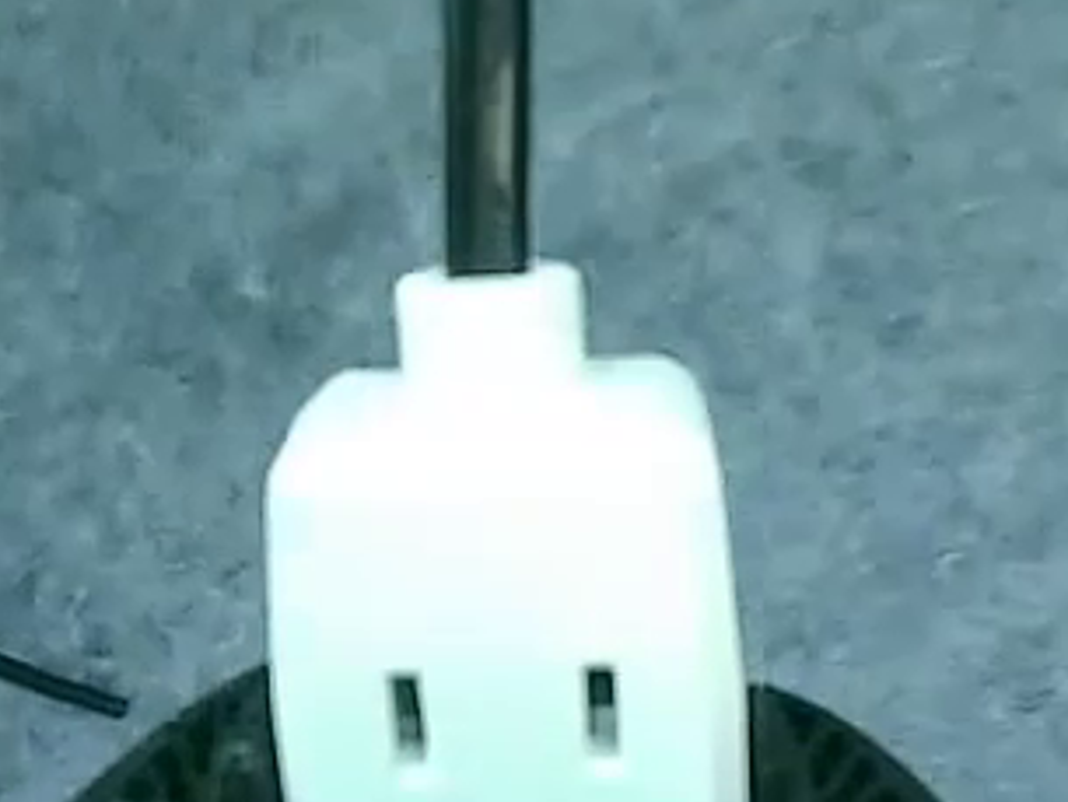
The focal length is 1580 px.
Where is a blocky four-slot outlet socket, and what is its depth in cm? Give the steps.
Location: (491, 618)
Edges: (270, 702), (745, 674)
Span in pixels = sqrt((745 - 270)^2 + (702 - 674)^2) = 476 px
Real span: about 3.4 cm
Depth = focal length * real span / span in pixels = 1580 * 3.4 / 476 = 11.3 cm
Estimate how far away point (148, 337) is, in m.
0.239
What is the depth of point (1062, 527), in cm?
21.3
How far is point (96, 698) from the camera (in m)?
0.254
